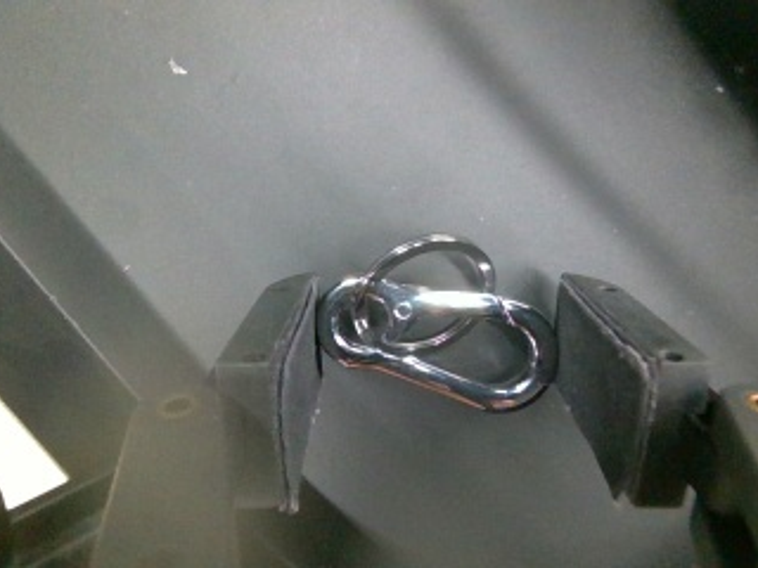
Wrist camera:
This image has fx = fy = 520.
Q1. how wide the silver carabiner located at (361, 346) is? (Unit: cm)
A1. 4.1 centimeters

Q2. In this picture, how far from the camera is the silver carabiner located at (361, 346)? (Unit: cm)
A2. 9.4 centimeters

